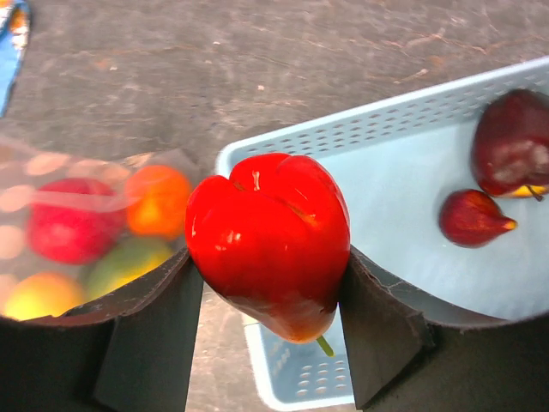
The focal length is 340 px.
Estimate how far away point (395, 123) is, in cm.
28.9
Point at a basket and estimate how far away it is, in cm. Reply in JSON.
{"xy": [395, 152], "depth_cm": 32.8}
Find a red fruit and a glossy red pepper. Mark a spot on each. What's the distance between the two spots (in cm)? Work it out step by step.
Red fruit: pixel (472, 221), depth ≈ 27.0 cm
Glossy red pepper: pixel (268, 235), depth ≈ 9.6 cm
Gap in the image plane ≈ 16.2 cm
Depth gap = 27.0 - 9.6 = 17.4 cm
Distance = √(gap in the image plane² + depth gap²) = √(16.2² + 17.4²) = 23.8 cm
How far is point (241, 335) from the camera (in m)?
0.338
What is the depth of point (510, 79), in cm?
24.8
